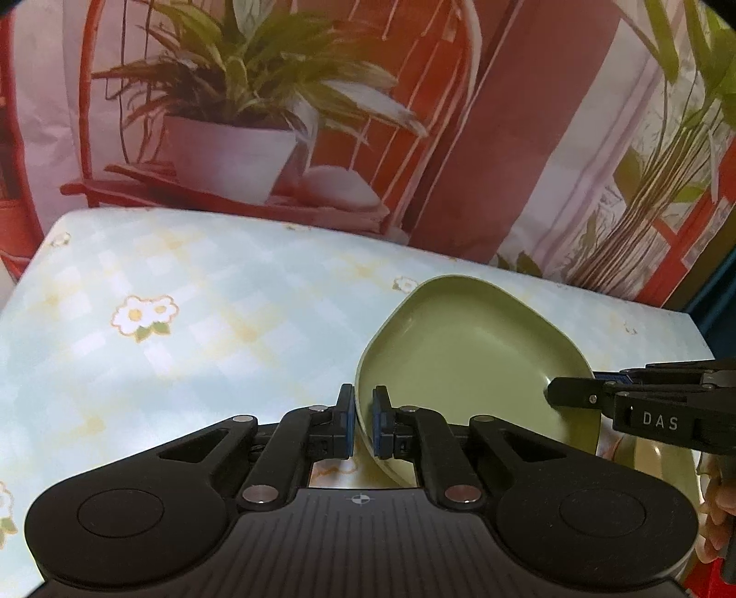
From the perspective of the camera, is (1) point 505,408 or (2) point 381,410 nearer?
(2) point 381,410

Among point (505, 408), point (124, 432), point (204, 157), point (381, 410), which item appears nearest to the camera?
point (381, 410)

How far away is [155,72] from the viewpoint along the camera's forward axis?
0.742ft

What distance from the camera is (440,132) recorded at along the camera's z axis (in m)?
0.293

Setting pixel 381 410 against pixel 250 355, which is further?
pixel 250 355

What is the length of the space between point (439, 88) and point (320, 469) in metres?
0.310

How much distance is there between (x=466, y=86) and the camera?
0.253 meters

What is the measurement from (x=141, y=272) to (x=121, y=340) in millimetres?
60

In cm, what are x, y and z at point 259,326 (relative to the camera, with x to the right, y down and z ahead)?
(-6.4, 1.0, 21.0)

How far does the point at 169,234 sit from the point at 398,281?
0.192 meters

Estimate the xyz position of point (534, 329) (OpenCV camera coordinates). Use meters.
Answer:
(0.116, 0.012, 0.211)

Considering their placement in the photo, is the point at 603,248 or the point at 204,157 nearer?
the point at 204,157

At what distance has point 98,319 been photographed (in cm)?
17.7

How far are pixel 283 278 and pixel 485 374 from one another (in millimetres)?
153

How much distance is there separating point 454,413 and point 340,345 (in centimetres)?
8.1

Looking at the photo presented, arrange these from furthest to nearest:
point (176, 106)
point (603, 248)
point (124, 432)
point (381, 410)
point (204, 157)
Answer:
1. point (603, 248)
2. point (204, 157)
3. point (176, 106)
4. point (124, 432)
5. point (381, 410)

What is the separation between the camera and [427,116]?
280 millimetres

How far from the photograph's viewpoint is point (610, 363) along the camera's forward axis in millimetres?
276

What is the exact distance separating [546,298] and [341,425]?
0.968 feet

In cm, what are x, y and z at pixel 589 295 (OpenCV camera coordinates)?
(28.7, -1.9, 36.5)

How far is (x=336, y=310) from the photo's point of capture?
0.771 ft

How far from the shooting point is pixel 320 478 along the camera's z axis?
0.158 meters

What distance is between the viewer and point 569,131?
276 millimetres
